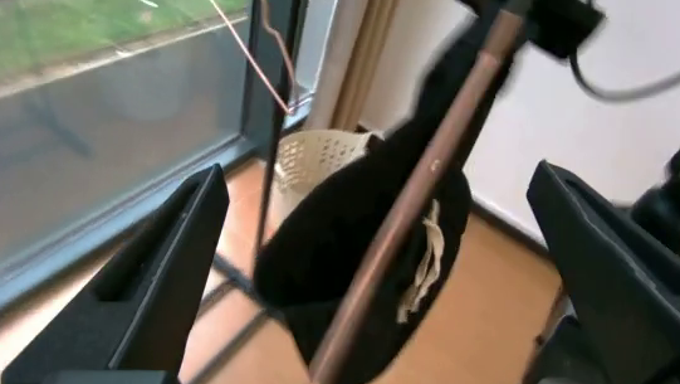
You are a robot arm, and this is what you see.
1. Is the surface at (678, 120) at less than 20 inches from the camera? Yes or no?
no
2. depth of the surface at (368, 0)
Report lengths in inches.
57.0 inches
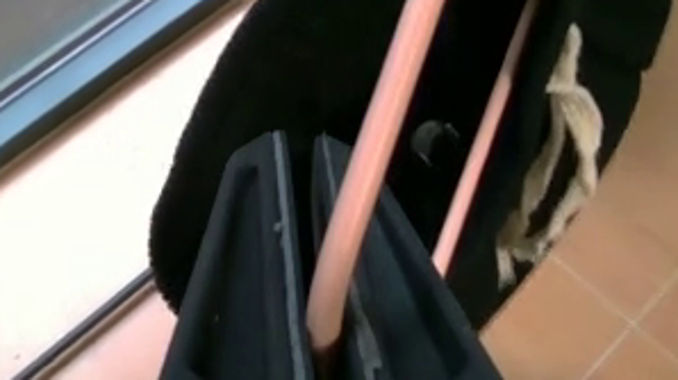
3. Is the surface at (17, 14) at less than 20 inches from the camera? Yes or no?
no
4. depth of the surface at (524, 356)
Report lengths in inches.
49.1 inches
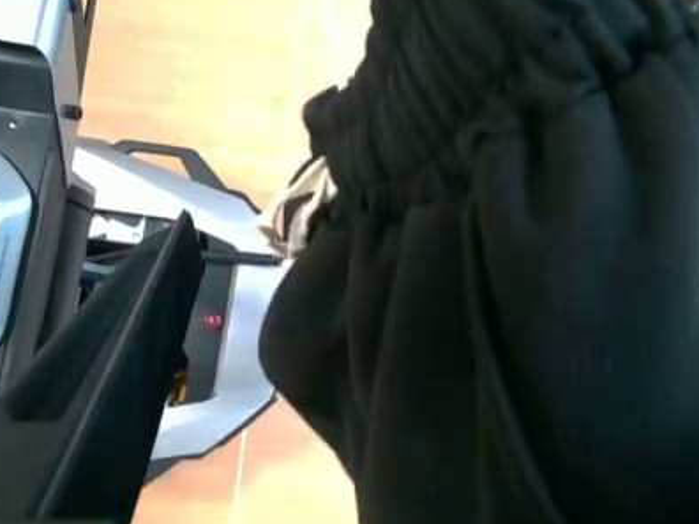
5. Is the surface at (276, 413) at less than 20 inches from the camera? Yes or no?
no
6. depth of the surface at (288, 126)
Report lengths in inches.
51.6 inches
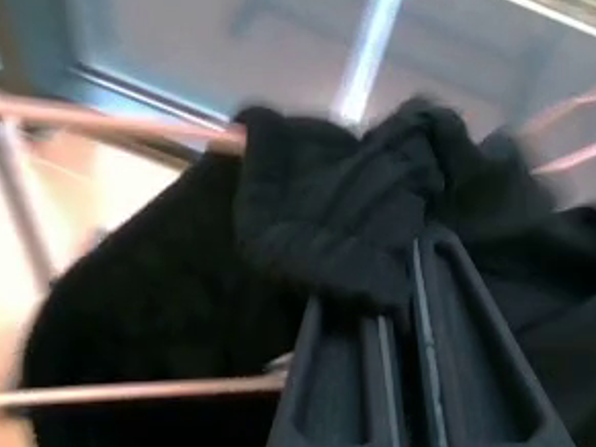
7. Is the surface at (472, 54) at less than 60 inches from the camera? Yes or no?
yes
8. depth of the surface at (25, 263)
Report lengths in inches.
49.4 inches
